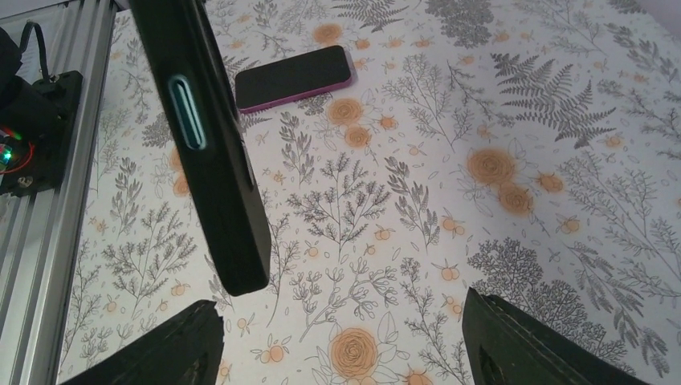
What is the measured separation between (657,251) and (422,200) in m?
0.197

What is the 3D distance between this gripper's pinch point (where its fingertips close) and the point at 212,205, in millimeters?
48

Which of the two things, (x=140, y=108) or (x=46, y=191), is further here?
(x=140, y=108)

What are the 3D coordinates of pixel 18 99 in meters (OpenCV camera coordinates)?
(-0.375, -0.112, 0.396)

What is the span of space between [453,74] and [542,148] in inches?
5.29

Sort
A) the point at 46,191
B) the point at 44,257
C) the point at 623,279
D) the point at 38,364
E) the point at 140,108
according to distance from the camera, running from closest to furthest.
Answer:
the point at 623,279
the point at 38,364
the point at 44,257
the point at 46,191
the point at 140,108

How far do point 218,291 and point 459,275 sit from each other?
8.70 inches

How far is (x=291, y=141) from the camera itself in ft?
1.295

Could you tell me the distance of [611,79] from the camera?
37.4 cm

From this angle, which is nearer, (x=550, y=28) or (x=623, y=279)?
(x=623, y=279)

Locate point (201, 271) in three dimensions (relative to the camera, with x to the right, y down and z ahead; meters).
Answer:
(-0.138, 0.074, 0.336)

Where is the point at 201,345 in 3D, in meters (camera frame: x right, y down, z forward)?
(-0.035, 0.037, 0.084)

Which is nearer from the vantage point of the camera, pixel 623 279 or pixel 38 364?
pixel 623 279

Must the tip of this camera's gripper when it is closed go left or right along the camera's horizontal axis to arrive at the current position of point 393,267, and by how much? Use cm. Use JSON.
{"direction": "right", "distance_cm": 4.5}

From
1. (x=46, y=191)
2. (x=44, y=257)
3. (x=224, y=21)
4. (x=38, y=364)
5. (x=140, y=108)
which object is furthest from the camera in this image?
(x=224, y=21)

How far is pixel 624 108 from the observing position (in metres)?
0.355

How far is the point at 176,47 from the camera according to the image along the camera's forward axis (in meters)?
0.084

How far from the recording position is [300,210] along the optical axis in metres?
0.352

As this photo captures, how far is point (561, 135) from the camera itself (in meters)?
0.351

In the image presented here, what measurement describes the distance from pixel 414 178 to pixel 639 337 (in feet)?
0.712

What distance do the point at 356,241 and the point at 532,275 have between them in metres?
0.154

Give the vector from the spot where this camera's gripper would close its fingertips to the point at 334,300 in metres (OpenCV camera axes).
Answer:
(-0.009, 0.059, 0.210)

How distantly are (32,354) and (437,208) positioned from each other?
40.3 cm

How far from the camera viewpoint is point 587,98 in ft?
1.204

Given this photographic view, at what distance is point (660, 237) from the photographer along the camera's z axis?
29.1 centimetres

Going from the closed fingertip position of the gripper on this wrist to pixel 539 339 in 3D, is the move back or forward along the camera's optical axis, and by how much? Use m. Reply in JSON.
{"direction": "back", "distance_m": 0.028}

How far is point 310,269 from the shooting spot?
322mm
